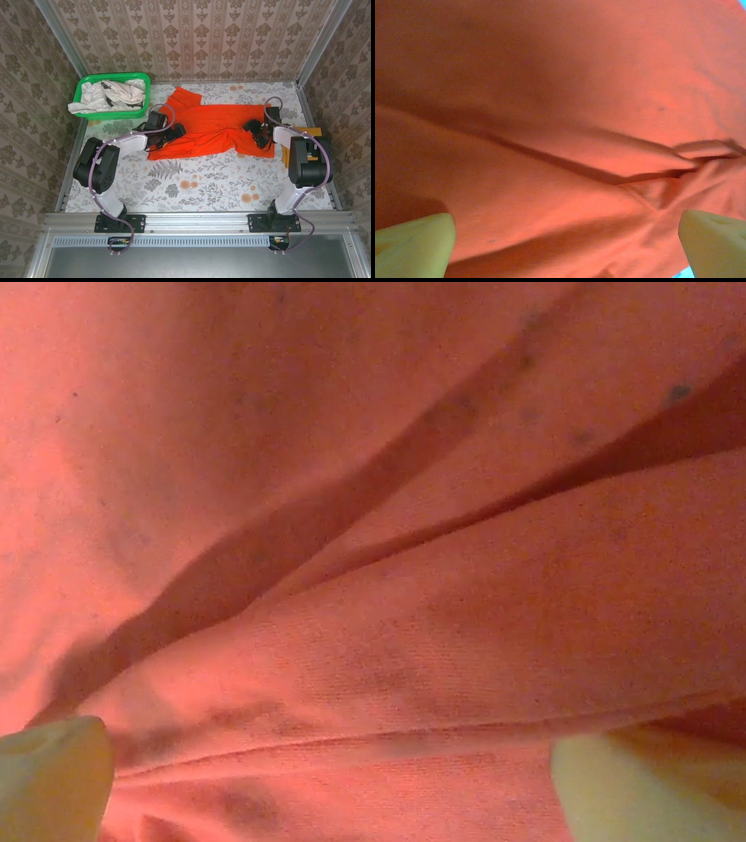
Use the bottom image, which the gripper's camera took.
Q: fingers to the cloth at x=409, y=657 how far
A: The cloth at x=409, y=657 is 1.9 centimeters away.
